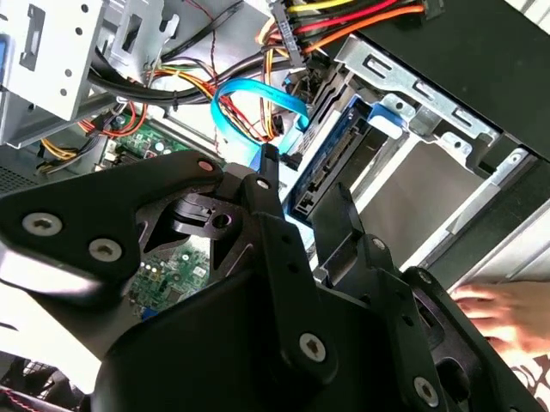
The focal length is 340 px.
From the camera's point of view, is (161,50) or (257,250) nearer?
(257,250)

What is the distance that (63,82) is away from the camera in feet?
0.522

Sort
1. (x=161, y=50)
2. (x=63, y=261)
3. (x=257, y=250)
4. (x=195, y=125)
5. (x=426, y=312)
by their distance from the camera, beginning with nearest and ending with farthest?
1. (x=63, y=261)
2. (x=257, y=250)
3. (x=426, y=312)
4. (x=161, y=50)
5. (x=195, y=125)

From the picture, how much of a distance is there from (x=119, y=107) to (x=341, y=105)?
0.208 meters

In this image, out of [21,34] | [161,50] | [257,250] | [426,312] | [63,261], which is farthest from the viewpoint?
[161,50]

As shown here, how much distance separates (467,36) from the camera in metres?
0.130

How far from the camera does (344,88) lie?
0.650 feet

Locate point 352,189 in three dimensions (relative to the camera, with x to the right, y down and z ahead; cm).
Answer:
(4.3, -0.8, 18.7)

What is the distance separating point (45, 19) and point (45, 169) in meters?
0.224

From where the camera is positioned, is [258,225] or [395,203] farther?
[395,203]

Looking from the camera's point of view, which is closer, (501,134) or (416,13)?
(416,13)

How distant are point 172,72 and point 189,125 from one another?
73 millimetres

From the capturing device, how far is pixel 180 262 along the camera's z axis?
15.34 inches

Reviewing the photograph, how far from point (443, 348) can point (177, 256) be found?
12.77 inches

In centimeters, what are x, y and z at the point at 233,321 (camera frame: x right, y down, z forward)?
(-0.9, 2.5, 7.1)

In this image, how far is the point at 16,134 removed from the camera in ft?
0.626

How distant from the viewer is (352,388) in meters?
0.068

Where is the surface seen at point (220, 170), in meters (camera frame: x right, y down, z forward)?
(-0.018, -0.011, 0.113)

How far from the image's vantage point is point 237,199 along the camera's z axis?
11.4 centimetres

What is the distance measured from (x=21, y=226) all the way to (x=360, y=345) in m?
0.075

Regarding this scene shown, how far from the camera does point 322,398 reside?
0.208 feet

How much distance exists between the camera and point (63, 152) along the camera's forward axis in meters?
0.290

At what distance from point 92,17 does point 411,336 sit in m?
0.171
